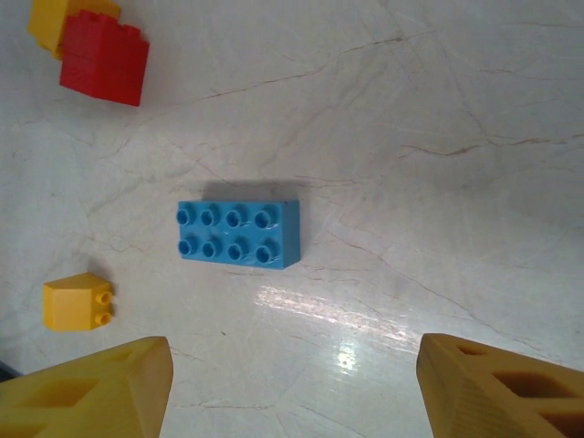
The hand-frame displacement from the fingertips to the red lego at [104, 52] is 10.1 cm left, 6.9 cm up and 14.4 cm forward.
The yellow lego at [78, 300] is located 20.8 cm from the end effector's fingertips.
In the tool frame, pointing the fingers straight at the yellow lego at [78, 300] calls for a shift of 14.4 cm left and 8.3 cm down.
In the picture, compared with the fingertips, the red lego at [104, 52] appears higher.
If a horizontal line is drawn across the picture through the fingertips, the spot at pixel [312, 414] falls below it.
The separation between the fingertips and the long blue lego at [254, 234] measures 8.6 cm.
